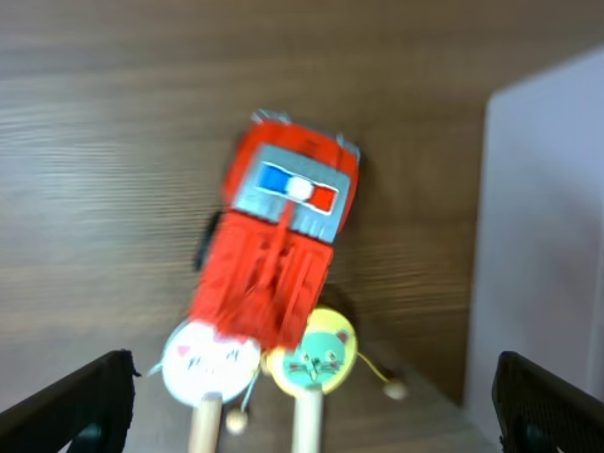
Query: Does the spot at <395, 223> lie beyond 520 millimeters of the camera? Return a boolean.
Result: false
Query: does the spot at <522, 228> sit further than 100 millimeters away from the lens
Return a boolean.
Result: true
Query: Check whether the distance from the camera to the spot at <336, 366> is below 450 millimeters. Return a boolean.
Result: true
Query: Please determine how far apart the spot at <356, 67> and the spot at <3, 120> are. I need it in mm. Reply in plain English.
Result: The spot at <3, 120> lies at a distance from the spot at <356, 67> of about 183 millimeters.
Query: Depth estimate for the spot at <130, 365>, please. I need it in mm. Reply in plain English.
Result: The depth at the spot at <130, 365> is 95 millimeters.
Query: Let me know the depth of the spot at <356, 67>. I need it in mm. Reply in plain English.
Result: Along the camera's viewing axis, the spot at <356, 67> is 223 millimeters out.
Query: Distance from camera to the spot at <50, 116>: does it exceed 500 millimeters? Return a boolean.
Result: false
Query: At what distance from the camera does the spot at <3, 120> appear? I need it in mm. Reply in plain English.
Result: The distance between the lens and the spot at <3, 120> is 207 millimeters.
